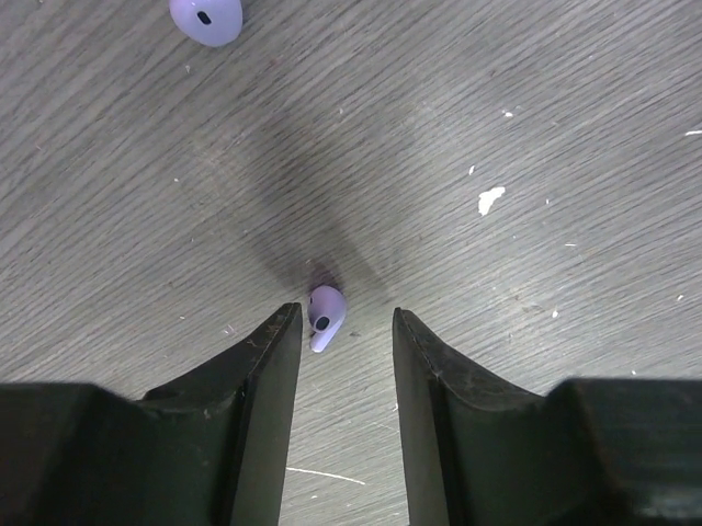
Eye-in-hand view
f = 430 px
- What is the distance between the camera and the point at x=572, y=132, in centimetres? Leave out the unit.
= 12.5
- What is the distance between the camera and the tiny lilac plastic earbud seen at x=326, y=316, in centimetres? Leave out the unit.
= 14.4
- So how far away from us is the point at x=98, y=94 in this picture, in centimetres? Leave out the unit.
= 11.3
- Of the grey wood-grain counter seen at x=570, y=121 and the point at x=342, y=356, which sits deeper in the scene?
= point at x=342, y=356
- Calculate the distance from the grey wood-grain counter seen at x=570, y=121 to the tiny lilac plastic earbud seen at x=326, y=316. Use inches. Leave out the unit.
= 3.7
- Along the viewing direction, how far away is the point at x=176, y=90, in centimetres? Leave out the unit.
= 11.3
